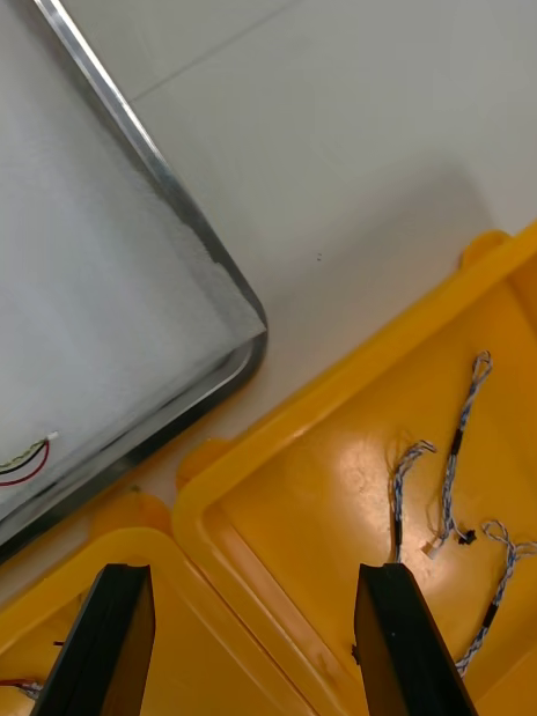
the spot at pixel [245, 243] / the metal tray located at [162, 177] distance ... 70 millimeters
3D dist the spot at pixel [8, 422] to the spot at pixel [510, 288] ... 350 millimeters
the spot at pixel [515, 175] depth (from camera) ... 337 millimeters
camera depth of the metal tray located at [162, 177] ... 238 millimeters
camera range to the spot at pixel [317, 311] ... 306 millimeters
the spot at pixel [320, 301] range from camera ... 306 millimeters
lens-to-spot at pixel [8, 422] distance ... 256 millimeters
the spot at pixel [510, 288] distance to camera ... 341 millimeters
